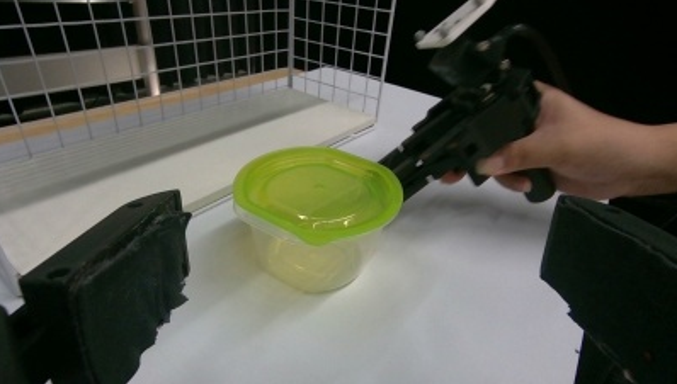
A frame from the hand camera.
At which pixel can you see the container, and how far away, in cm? 317,194, 24 cm
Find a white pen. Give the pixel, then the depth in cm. no white pen in view
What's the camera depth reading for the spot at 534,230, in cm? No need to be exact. 33 cm
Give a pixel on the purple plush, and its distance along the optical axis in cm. no purple plush in this image
